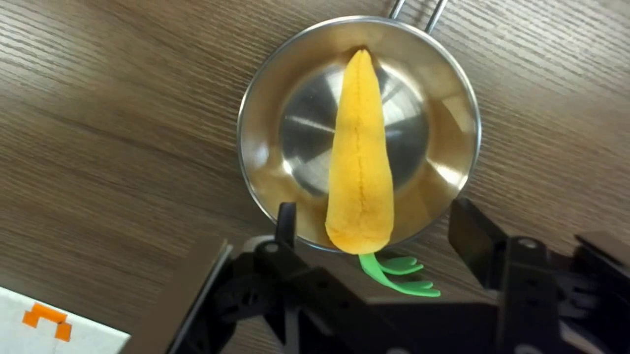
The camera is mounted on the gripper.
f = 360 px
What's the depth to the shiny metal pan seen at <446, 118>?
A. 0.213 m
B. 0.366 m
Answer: A
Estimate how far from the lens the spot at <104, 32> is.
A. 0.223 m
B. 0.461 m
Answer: A
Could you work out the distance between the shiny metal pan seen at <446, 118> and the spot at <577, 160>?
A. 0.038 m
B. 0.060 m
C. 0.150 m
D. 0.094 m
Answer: D
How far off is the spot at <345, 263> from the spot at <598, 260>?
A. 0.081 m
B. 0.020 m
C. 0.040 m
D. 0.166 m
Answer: D
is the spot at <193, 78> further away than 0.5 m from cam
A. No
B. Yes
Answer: A
